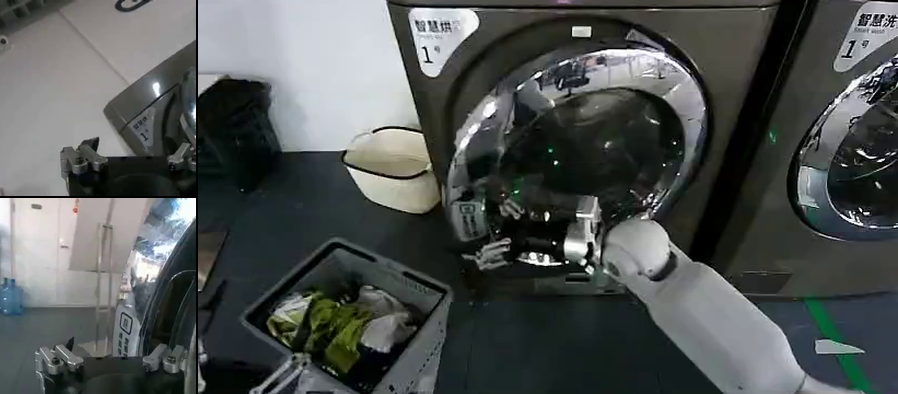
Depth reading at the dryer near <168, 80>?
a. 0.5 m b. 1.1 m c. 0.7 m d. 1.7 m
c
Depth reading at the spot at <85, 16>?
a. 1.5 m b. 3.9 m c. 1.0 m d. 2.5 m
d
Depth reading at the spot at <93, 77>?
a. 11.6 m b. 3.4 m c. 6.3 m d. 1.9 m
d
